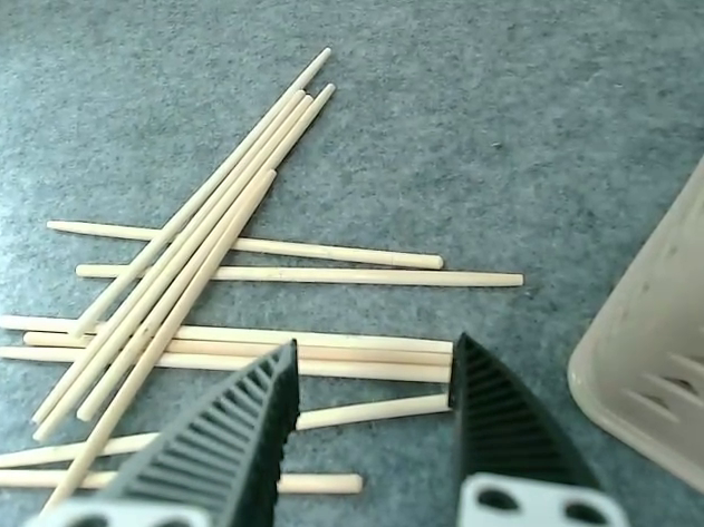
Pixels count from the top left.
Camera distance of the point at x=144, y=252? Report lengths in cm. 21.7 centimetres
From where the camera sits, does the point at x=437, y=199 lie nearer than the point at x=161, y=511? No
How far does the camera sit from the point at x=609, y=89? Report lengths in cm. 23.4 centimetres
Depth to the point at x=68, y=153, please. Report lengths in cm. 27.0 centimetres
What distance separates the point at x=48, y=47 from the camera? Report lengths in cm. 32.8 centimetres
From this vantage point, how far off is the point at x=696, y=274? Report lengths in cm. 10.3 centimetres
How far is the point at x=437, y=199 from the point at x=68, y=153? Report lengths in cm. 19.8 centimetres
